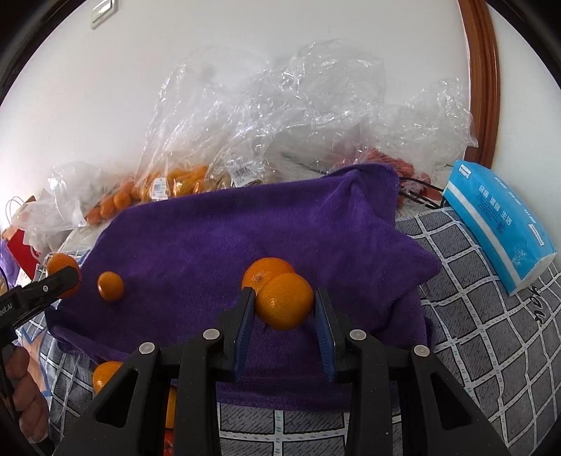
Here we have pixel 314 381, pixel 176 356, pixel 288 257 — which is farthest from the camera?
pixel 288 257

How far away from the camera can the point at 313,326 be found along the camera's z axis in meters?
0.140

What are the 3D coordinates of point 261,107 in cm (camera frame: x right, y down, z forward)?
(-2.8, -16.3, 23.2)

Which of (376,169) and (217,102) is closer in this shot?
(376,169)

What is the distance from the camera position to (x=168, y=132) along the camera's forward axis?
0.947 feet

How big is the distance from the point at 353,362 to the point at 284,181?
0.774 feet

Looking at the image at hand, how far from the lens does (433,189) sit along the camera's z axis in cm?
24.8

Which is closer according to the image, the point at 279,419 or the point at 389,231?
the point at 279,419

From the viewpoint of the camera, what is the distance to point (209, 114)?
0.933 ft

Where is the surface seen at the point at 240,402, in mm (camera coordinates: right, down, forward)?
(-26, 97, 100)

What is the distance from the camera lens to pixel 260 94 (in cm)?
21.7

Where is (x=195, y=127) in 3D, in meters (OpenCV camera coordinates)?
(-0.142, -0.179, 0.293)

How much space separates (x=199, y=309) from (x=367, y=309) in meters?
0.133

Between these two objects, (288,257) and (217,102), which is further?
(217,102)

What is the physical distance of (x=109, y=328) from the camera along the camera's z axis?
0.145 meters

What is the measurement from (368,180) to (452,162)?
24.6 cm

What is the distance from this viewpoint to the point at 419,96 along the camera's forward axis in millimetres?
259

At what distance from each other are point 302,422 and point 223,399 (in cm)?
5.0

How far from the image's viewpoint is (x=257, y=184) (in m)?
0.245

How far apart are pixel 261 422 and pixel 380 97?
29.6 cm

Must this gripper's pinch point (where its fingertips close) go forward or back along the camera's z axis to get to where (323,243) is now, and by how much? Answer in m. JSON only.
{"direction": "forward", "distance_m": 0.075}

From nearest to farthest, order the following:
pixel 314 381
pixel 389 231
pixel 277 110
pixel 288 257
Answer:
pixel 314 381 → pixel 389 231 → pixel 288 257 → pixel 277 110

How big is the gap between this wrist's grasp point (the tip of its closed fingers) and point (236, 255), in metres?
0.091

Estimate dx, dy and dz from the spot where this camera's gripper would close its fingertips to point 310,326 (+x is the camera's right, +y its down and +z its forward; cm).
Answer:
(1.7, 2.4, 1.2)

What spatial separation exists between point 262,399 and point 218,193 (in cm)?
22.0

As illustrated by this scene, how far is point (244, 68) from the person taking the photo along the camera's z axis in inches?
10.97

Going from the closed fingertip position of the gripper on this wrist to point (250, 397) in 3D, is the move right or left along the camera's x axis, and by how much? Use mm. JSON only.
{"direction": "left", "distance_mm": 19}
